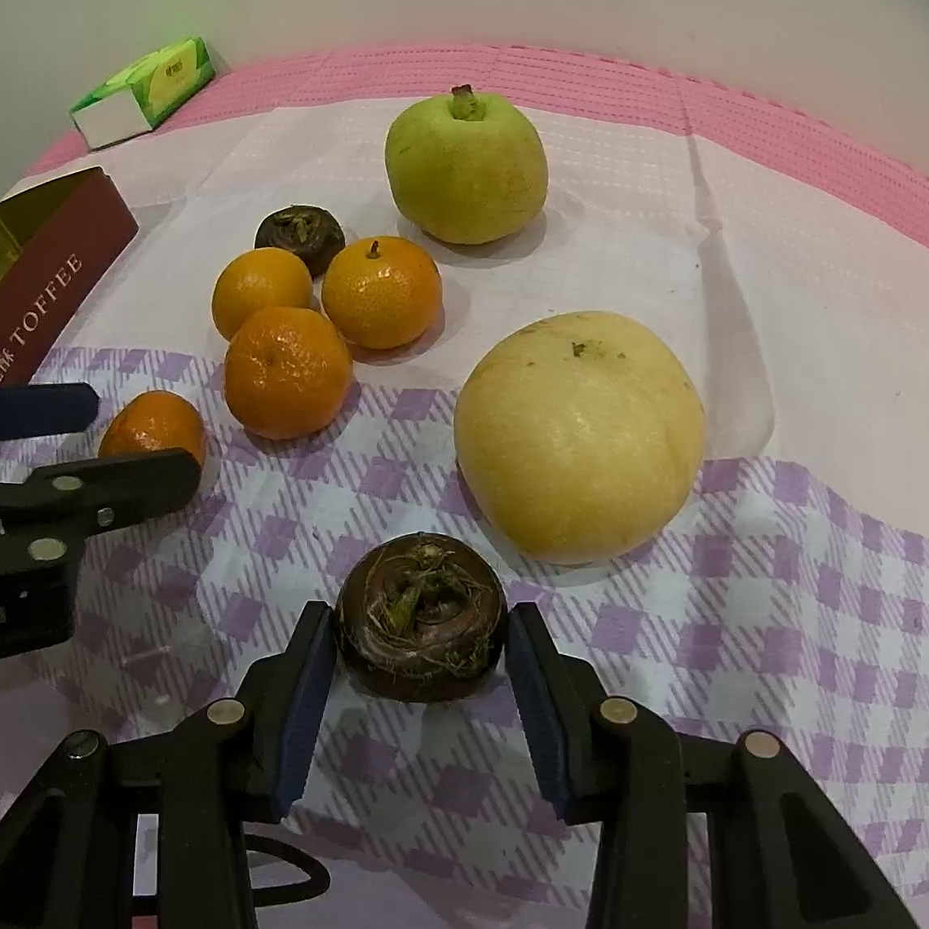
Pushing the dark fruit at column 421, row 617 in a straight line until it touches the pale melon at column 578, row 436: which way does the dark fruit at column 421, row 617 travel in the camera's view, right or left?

right

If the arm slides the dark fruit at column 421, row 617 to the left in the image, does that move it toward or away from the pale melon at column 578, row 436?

away from

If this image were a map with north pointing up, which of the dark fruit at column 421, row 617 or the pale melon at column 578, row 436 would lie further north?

the pale melon

